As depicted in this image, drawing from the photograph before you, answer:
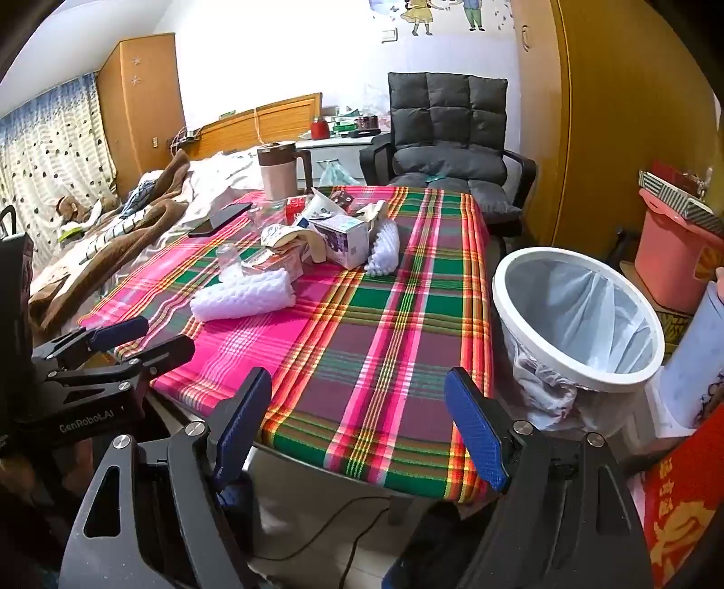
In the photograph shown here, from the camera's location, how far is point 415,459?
5.86 inches

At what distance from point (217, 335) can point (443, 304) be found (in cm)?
22.7

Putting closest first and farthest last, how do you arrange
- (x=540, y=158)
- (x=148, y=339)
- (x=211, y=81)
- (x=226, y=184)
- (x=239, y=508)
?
(x=148, y=339), (x=239, y=508), (x=540, y=158), (x=226, y=184), (x=211, y=81)

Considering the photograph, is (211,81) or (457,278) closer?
(457,278)

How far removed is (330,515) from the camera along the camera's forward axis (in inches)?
18.89

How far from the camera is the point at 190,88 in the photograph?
1.48m

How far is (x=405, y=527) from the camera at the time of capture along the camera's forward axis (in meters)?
0.45

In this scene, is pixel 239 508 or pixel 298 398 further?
pixel 239 508

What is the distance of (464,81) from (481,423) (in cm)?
102.0

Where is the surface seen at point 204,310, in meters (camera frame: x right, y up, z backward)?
(-0.153, -0.011, -0.254)

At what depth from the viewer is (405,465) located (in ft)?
0.48

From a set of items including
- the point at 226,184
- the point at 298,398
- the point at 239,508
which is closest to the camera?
the point at 298,398

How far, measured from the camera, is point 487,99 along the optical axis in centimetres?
66.9

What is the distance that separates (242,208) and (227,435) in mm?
603

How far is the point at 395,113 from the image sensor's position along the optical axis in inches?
32.19

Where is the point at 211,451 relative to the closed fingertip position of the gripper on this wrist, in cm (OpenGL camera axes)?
(-4.4, -0.8, 6.3)

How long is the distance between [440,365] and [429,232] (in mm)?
242

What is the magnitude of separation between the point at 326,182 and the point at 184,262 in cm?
78.7

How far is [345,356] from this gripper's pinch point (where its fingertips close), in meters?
0.10

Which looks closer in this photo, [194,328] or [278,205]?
[194,328]

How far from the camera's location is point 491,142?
78.0 centimetres

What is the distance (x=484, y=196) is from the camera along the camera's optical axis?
659mm

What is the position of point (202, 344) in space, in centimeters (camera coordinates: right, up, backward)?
(-15.2, -4.4, -24.6)

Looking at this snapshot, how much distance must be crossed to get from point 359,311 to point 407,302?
1.91 inches

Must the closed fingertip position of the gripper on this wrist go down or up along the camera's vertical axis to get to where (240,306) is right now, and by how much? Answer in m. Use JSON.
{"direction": "up", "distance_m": 0.030}

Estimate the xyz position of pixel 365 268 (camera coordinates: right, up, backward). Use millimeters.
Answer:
(12, 35, -309)

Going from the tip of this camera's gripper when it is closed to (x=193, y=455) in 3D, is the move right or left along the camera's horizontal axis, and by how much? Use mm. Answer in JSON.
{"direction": "left", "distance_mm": 47}
